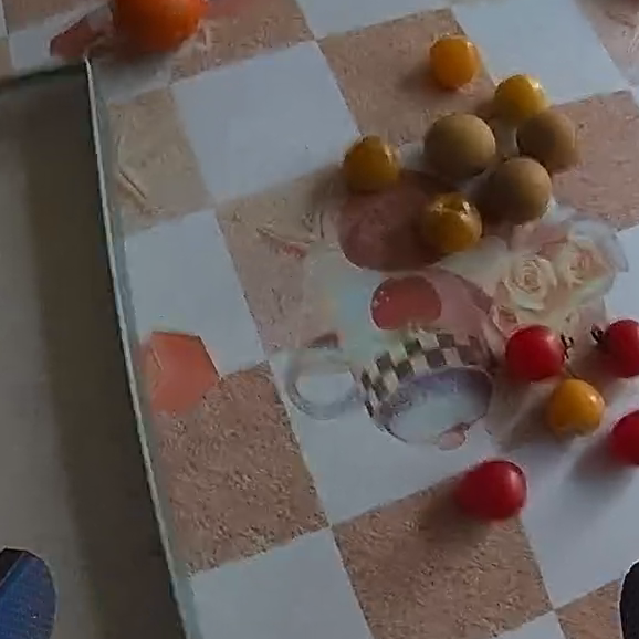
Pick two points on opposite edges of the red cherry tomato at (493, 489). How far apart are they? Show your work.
Physical size ≈ 2.4 cm
Opposite edges: (459, 481), (525, 497)
Size in the image = sqrt((525 - 459)^2 + (497 - 481)^2) = 68 px
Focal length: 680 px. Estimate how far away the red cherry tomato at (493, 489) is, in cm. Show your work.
Distance = focal length * physical size / size in the image = 680 * 2.4 / 68 = 24.0 cm
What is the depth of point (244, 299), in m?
0.25
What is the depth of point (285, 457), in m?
0.24
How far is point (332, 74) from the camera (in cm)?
27.6
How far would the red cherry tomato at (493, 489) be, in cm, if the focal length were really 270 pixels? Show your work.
Distance = focal length * physical size / size in the image = 270 * 2.4 / 68 = 9.5 cm
